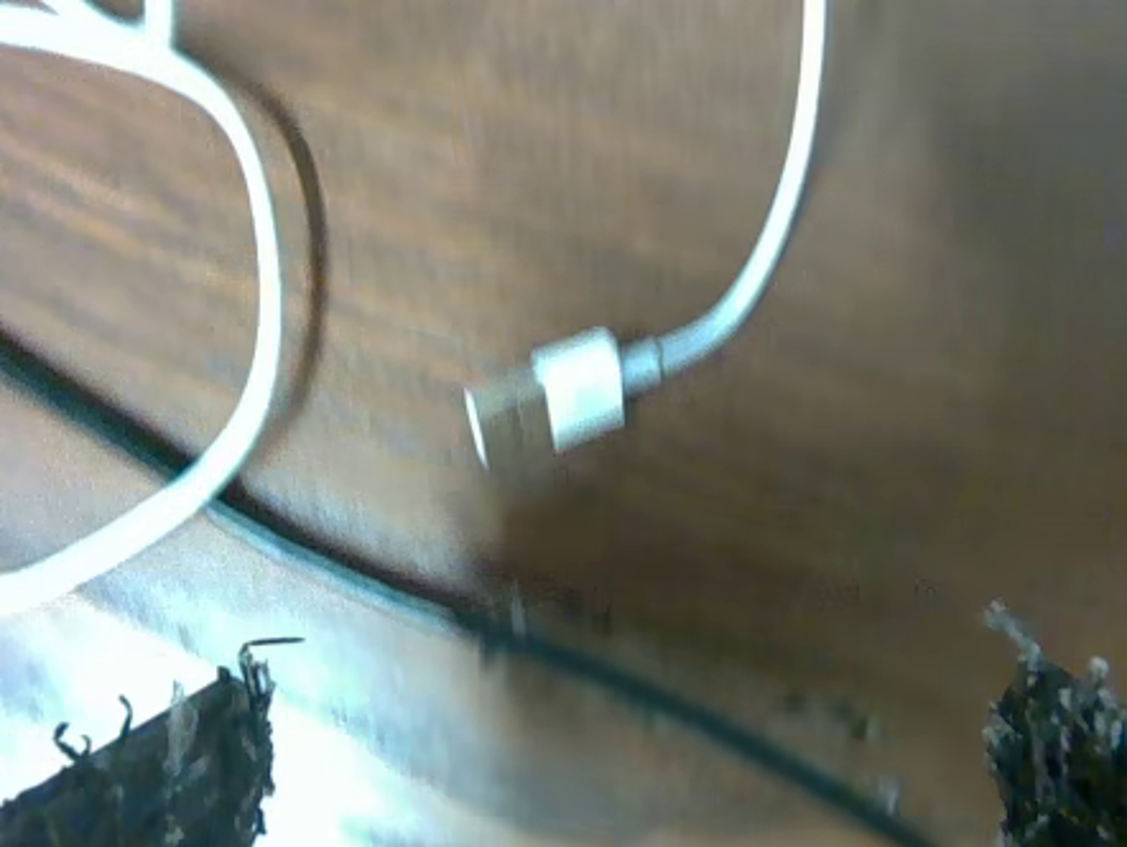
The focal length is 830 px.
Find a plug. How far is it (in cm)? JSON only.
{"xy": [549, 406], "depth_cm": 14.8}
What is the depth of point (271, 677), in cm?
14.3
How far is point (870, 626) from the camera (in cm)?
14.8
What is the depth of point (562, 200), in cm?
15.0
